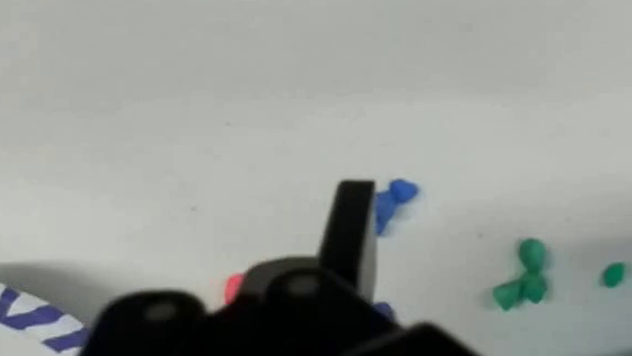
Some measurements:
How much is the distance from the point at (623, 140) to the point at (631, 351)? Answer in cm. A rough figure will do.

Roughly 8 centimetres

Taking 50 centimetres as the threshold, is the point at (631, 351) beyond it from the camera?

Nope

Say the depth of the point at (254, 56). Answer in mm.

Roughly 239 millimetres

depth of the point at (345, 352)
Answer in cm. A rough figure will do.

Roughly 10 centimetres

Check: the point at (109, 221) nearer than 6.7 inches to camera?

Nope

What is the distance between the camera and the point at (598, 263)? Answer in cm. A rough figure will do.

Roughly 25 centimetres

